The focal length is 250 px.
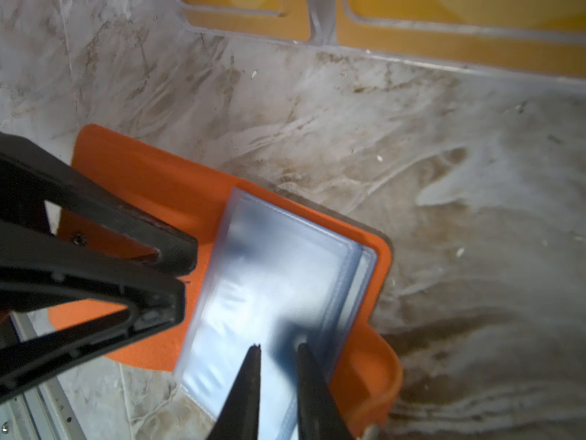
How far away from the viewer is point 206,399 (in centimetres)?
11.6

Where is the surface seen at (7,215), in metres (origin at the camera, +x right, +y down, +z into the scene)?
(-0.100, -0.001, 0.081)

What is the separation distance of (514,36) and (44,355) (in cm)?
15.5

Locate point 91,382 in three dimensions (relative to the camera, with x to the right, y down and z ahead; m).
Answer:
(-0.153, 0.114, 0.178)

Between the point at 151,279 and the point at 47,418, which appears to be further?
the point at 47,418

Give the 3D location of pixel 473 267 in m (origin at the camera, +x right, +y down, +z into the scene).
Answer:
(0.058, 0.014, 0.082)

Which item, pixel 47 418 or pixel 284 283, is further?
pixel 47 418

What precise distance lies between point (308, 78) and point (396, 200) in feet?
0.21

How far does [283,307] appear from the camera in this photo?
102 mm

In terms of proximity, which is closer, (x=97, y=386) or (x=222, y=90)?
(x=222, y=90)

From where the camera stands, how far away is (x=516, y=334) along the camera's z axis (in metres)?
0.08

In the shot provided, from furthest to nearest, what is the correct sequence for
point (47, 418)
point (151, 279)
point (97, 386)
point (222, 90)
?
point (47, 418)
point (97, 386)
point (222, 90)
point (151, 279)

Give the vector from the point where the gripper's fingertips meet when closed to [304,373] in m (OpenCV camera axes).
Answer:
(0.010, -0.005, -0.016)

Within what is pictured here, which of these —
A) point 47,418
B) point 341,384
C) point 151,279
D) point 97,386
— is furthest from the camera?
point 47,418

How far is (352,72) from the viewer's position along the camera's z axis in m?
0.10

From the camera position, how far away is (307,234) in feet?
0.33

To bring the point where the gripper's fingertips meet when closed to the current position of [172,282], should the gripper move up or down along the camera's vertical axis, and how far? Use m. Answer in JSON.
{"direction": "up", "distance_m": 0.031}

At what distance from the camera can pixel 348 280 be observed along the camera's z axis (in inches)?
3.64

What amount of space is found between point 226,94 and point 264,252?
85 mm

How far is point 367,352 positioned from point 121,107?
216mm

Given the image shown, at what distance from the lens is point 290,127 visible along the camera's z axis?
11.3 cm

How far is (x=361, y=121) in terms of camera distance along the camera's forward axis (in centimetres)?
10.0

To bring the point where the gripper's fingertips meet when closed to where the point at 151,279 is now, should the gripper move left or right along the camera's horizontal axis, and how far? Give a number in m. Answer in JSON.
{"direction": "left", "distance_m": 0.036}

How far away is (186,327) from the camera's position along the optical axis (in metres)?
0.12

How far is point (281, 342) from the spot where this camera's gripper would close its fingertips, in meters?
0.008

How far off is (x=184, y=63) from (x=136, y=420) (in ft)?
0.70

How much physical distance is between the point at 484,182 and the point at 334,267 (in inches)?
2.16
